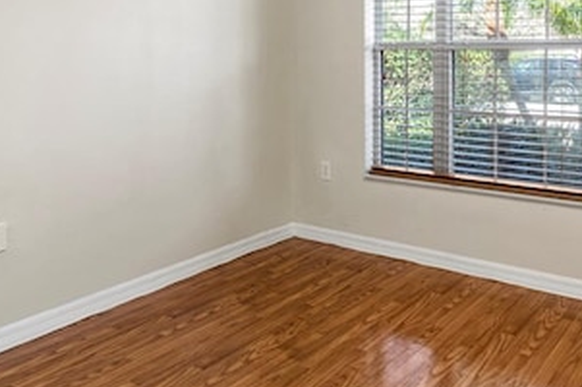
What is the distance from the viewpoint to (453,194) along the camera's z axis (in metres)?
3.57

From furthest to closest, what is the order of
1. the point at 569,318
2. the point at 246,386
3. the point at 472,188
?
the point at 472,188, the point at 569,318, the point at 246,386

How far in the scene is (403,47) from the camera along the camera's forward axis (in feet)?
12.1

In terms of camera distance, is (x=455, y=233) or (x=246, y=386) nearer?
(x=246, y=386)

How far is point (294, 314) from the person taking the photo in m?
3.09

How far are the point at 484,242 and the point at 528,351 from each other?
0.92 m

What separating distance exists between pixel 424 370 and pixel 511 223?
1191 mm

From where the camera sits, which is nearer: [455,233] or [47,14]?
[47,14]

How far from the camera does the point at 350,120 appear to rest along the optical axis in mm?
3935

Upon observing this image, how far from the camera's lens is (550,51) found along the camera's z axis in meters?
3.12

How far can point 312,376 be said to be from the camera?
2.51 metres

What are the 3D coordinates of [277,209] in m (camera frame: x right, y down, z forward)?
(-0.08, 0.09, 4.21)

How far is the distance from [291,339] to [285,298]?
460 mm

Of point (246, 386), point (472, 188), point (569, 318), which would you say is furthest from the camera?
point (472, 188)

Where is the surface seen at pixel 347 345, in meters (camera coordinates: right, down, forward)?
(0.25, 0.63, 2.75)

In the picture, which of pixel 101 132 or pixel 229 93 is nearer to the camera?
pixel 101 132

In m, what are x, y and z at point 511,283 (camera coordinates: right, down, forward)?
(1.19, 0.48, 3.38)

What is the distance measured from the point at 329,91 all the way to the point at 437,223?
1079 millimetres

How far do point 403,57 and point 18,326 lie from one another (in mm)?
2442

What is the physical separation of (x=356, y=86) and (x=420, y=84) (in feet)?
1.35

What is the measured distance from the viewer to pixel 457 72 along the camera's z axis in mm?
3515

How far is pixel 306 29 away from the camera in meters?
4.04

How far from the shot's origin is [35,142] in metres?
2.85
